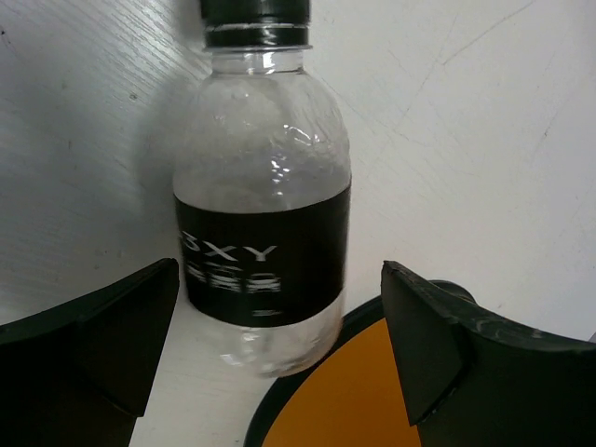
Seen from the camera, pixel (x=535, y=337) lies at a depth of 7.1 cm.
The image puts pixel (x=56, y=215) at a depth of 13.2 cm.
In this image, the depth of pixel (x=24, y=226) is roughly 12.9 cm.
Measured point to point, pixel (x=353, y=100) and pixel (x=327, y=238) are 7.7 cm apart.
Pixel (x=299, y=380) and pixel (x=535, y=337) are 17.6 cm apart.
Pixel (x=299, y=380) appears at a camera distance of 22.5 cm.
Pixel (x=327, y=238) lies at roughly 12.2 cm from the camera.
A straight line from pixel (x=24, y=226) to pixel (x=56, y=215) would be 1.1 cm long.
